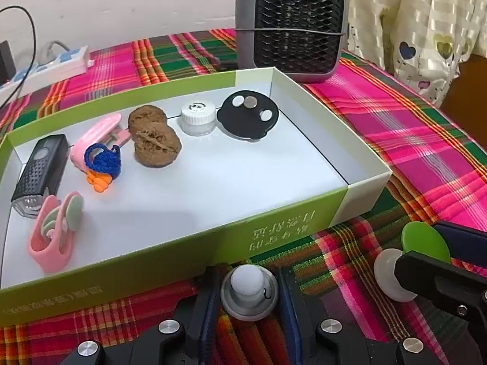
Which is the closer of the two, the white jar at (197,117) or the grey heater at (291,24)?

the white jar

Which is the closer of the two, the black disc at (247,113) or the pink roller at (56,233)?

the pink roller

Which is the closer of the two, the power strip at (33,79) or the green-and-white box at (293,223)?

the green-and-white box

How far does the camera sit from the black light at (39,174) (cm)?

13.4cm

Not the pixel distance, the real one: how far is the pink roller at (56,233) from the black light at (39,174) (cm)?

5.2cm

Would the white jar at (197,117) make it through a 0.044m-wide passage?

yes

